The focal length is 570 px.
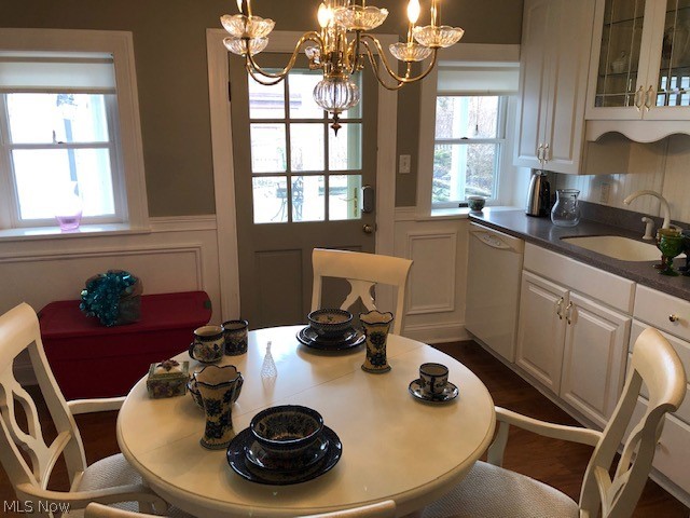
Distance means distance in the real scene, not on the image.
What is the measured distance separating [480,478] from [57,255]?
2574 mm

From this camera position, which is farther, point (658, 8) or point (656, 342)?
point (658, 8)

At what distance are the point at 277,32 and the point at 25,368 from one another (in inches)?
93.5

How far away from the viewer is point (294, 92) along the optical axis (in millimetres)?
3256

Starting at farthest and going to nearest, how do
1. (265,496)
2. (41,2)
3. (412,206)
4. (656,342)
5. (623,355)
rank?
1. (412,206)
2. (41,2)
3. (623,355)
4. (656,342)
5. (265,496)

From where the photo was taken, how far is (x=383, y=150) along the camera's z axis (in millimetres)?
3447

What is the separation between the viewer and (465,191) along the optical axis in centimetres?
395

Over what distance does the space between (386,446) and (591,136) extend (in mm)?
2233

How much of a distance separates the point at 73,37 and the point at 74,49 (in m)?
0.06

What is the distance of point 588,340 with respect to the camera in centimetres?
262

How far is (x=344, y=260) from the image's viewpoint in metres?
2.42

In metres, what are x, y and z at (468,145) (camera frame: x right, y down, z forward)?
(0.84, -0.78, 3.88)

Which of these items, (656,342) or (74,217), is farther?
(74,217)

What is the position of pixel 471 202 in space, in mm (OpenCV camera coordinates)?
(828, -370, 3705)

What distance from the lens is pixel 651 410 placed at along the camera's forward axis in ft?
3.93

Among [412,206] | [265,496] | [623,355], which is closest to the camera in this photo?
[265,496]

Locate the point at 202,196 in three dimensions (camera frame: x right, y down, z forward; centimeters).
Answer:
(-82, -35, 324)

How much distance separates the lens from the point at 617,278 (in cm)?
241

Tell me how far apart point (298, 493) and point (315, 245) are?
2.32 metres

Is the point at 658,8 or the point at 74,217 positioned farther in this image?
the point at 74,217

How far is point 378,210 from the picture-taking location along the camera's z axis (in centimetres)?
353

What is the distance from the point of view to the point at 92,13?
291 cm

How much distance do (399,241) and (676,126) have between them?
169cm
